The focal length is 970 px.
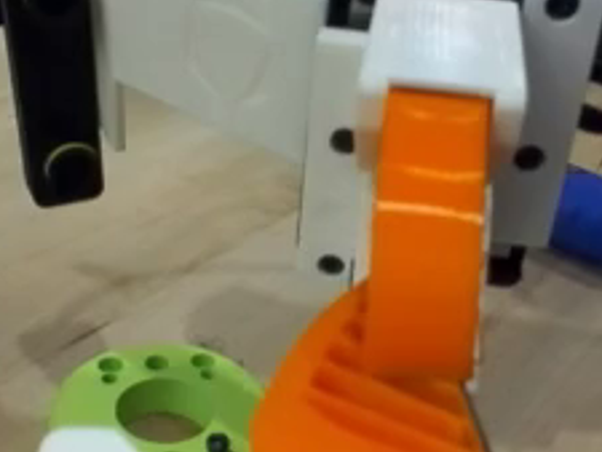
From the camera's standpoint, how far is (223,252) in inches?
19.78

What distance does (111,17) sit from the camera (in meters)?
0.307

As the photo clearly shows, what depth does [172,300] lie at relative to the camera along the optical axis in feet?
1.508

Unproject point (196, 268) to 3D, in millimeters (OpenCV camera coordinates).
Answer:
(-52, 22, 487)

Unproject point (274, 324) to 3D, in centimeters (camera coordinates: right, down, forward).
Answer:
(-1.3, 4.7, 45.3)

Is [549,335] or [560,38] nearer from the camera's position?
[560,38]

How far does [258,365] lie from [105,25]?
0.176 m

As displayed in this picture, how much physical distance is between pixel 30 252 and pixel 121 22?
20.6cm

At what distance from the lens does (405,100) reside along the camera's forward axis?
184 mm

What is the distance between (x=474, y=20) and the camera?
0.219 meters

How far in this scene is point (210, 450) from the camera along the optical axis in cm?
34.4

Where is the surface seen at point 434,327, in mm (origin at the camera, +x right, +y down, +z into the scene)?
(22, 17, 157)

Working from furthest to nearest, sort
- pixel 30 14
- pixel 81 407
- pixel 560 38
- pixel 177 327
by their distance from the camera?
1. pixel 177 327
2. pixel 81 407
3. pixel 30 14
4. pixel 560 38

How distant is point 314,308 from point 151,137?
19.0 cm

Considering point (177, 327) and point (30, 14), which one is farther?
point (177, 327)

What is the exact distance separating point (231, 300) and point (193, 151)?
0.512ft

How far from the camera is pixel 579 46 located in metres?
0.234

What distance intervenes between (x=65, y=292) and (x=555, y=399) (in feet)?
0.755

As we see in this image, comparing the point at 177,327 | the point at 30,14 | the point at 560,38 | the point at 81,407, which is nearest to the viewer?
the point at 560,38

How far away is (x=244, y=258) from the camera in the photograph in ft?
1.640

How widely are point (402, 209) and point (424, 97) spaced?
0.034 metres

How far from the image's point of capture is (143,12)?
299 millimetres

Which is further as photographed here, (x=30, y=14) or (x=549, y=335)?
(x=549, y=335)
